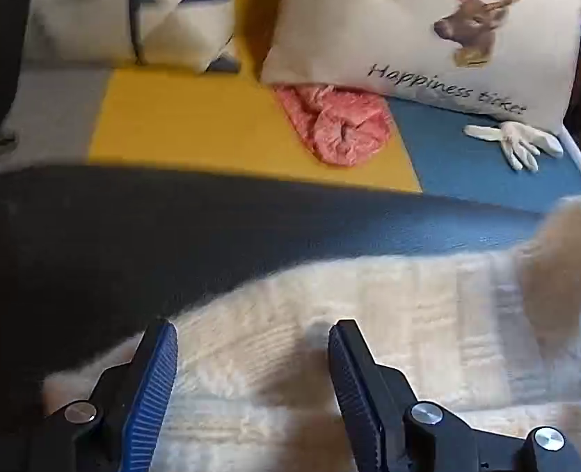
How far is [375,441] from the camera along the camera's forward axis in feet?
0.249

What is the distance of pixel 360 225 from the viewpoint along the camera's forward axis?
18.7cm

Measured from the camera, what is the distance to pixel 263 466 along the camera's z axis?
0.101m

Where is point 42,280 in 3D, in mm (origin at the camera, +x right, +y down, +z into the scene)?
(-91, 17, 138)

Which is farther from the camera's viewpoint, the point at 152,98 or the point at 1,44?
the point at 152,98

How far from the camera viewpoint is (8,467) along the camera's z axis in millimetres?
59

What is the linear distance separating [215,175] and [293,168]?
0.903ft

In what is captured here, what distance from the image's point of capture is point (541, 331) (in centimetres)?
15.0

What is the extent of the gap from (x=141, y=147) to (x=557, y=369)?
0.421m

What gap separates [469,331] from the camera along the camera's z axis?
0.472 ft

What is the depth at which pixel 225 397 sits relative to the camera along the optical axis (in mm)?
113

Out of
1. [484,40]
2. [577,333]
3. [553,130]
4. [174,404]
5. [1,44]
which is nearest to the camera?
[174,404]

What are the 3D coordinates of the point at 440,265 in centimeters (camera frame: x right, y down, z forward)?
(5.6, 1.1, 15.2)

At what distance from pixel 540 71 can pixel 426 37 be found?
8.30 inches

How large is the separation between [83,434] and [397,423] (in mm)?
62

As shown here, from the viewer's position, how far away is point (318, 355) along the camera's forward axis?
12.3 cm

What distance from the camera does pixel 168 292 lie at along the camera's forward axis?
0.146m

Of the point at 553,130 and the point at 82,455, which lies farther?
the point at 553,130

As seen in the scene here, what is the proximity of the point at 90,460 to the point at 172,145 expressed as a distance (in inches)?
16.18

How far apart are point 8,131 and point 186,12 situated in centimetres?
25.2

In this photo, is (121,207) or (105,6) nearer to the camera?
(121,207)

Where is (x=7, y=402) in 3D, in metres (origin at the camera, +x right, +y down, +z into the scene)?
(-0.092, 0.056, 0.111)

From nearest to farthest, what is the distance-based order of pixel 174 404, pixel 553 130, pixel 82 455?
pixel 82 455 < pixel 174 404 < pixel 553 130
